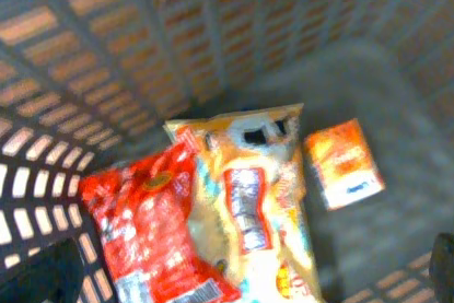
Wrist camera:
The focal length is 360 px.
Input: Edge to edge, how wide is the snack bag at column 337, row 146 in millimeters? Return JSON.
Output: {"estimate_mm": 55}
